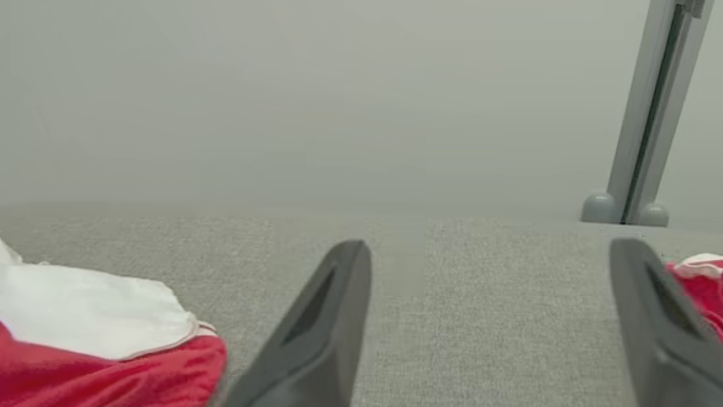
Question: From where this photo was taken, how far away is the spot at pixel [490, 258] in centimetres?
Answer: About 37.8 centimetres

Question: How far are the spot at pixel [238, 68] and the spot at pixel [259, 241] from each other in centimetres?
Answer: About 37.8 centimetres

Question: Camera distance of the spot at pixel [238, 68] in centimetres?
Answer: About 73.0 centimetres

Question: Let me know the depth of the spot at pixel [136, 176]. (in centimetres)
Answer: About 81.7 centimetres

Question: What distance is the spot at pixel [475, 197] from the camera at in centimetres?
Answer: About 76.3 centimetres

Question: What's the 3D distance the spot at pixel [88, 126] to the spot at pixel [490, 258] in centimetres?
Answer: About 58.2 centimetres

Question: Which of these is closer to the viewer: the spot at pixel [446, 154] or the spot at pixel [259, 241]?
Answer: The spot at pixel [259, 241]

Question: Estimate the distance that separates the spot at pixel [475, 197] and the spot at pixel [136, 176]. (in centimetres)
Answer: About 41.5 centimetres

